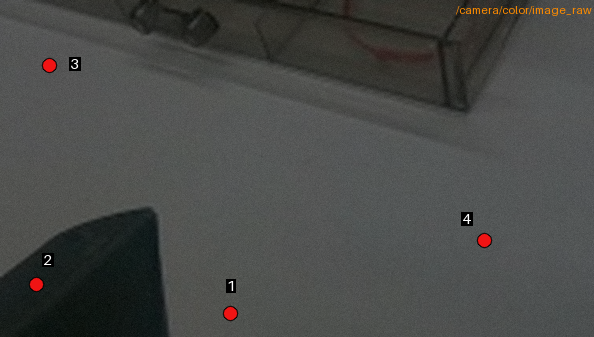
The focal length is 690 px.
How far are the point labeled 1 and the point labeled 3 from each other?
5.9 inches.
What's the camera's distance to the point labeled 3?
11.6 inches.
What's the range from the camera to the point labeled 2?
3.0 inches.
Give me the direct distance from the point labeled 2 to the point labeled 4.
5.5 inches.
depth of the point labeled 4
7.5 inches.
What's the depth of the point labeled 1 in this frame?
7.7 inches.
